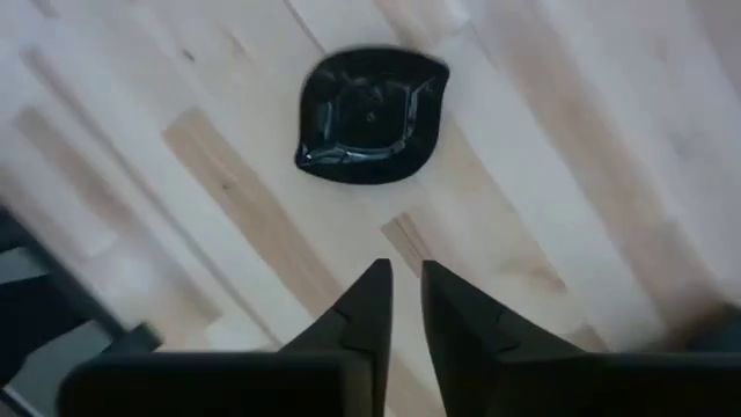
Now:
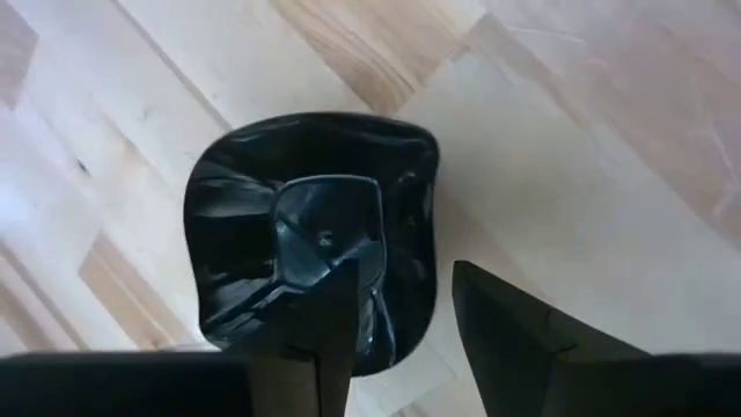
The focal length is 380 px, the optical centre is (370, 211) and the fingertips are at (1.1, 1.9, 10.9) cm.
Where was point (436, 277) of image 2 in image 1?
[433, 148]
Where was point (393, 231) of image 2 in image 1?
[412, 116]
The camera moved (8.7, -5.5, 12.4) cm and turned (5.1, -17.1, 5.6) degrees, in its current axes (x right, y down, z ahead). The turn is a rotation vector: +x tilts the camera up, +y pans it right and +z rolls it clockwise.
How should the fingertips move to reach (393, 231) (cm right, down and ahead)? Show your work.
Same point in image 1: (412, 116)
Lens distortion: small
Corrected for the turn = (412, 116) rotated by (-5.1, 17.1, -5.6) degrees = (523, 136)
Disparity in x = 523 - 393 = 130 px
Pixels from centre = 523 - 370 = 153 px
Depth = (focal length * move right - pixels from centre * move ahead) / disparity = (380 * 8.7 - 153 * 12.4) / 130 = (3306 - 1897.2) / 130 = 1408.8 / 130 = 10.8 cm
Right of the camera = (x - centre x) * depth / focal length = (393 - 370) * 10.8 / 380 = 0.7 cm
Down from the camera = (y - centre y) * depth / focal length = (231 - 211) * 10.8 / 380 = 0.6 cm
Offset = (right, down, depth) - fingertips = (0.7, 0.6, 10.8) - (1.1, 1.9, 10.9) = (-0.4, -1.3, -0.1) cm
Would the fingertips close on that exact spot? maybe
